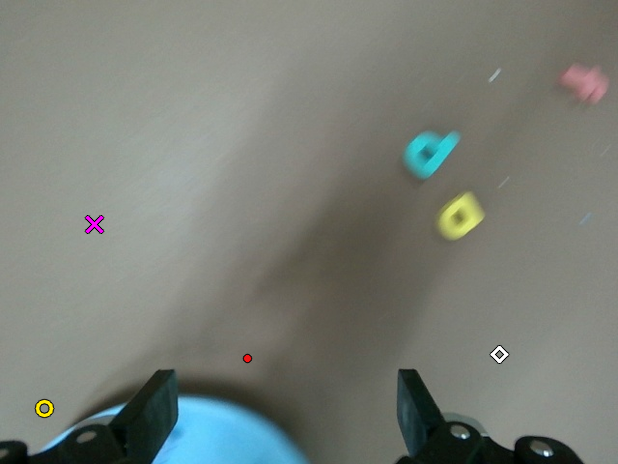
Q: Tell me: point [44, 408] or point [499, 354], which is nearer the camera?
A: point [44, 408]
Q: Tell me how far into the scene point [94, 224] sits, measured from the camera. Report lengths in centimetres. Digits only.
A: 23.1
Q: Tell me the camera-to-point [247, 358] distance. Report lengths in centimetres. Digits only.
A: 25.8
